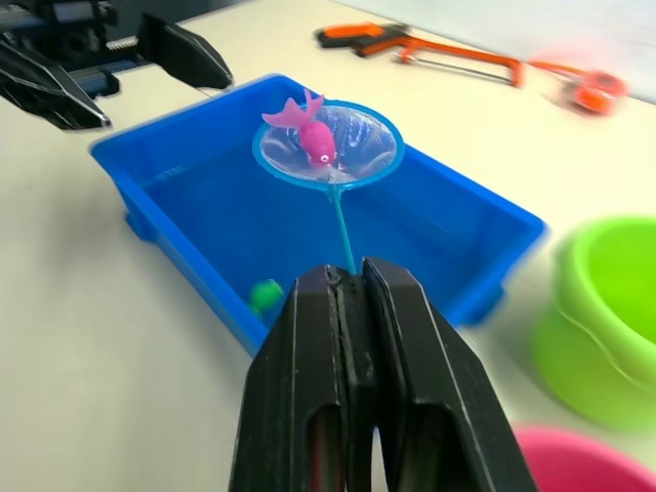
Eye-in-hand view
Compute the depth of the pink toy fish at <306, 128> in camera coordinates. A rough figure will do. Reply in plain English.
Seen from the camera, the pink toy fish at <306, 128> lies at a depth of 22cm.

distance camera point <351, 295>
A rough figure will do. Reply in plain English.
Measured from the camera, point <351, 295> is 8cm away.

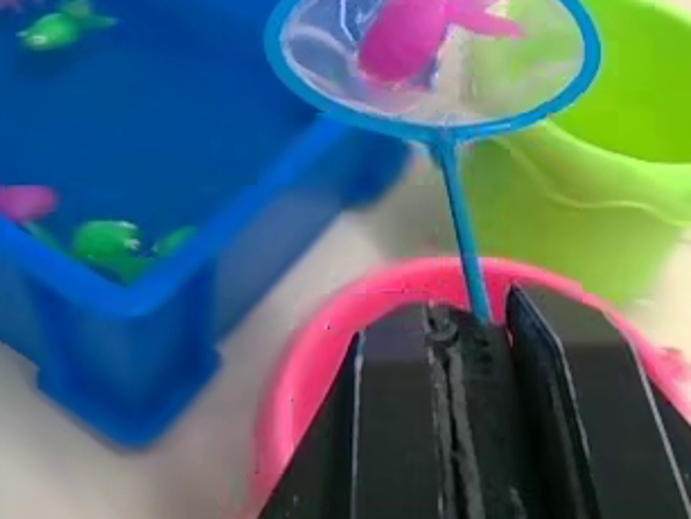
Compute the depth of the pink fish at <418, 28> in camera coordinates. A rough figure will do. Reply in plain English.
Seen from the camera, the pink fish at <418, 28> lies at a depth of 21cm.

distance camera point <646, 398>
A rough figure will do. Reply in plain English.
Measured from the camera, point <646, 398> is 7cm away.

